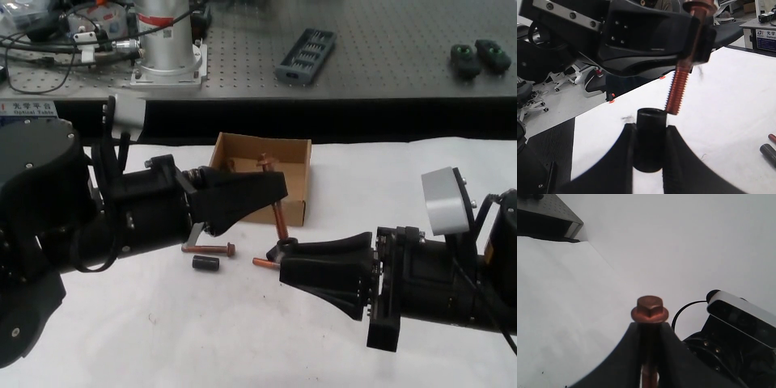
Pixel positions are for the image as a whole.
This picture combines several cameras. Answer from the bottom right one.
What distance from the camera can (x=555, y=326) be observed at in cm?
39.4

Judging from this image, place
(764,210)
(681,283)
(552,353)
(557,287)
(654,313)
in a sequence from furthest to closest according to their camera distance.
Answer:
(681,283) → (764,210) → (557,287) → (552,353) → (654,313)

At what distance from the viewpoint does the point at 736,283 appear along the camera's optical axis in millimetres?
660

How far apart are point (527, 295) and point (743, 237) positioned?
611 millimetres

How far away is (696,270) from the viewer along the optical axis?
2.283ft

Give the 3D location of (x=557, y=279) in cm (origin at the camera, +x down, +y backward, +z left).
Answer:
(-0.8, -51.2, 22.7)

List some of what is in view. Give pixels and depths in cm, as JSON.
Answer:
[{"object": "copper bolt", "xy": [650, 309], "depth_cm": 9.9}]

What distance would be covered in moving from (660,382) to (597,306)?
1.537 feet

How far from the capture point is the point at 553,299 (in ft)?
1.467

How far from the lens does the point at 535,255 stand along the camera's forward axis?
1.705ft

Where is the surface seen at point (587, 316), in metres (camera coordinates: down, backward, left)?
(0.082, -0.486, 0.144)

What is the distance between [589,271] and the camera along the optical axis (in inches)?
26.04

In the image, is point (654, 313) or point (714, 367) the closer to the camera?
point (654, 313)

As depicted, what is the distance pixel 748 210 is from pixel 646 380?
2.137 feet

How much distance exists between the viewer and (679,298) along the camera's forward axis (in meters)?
0.732

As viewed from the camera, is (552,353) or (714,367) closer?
(714,367)

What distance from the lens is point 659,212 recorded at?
0.705 metres

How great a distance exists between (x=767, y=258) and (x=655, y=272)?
36.2 cm
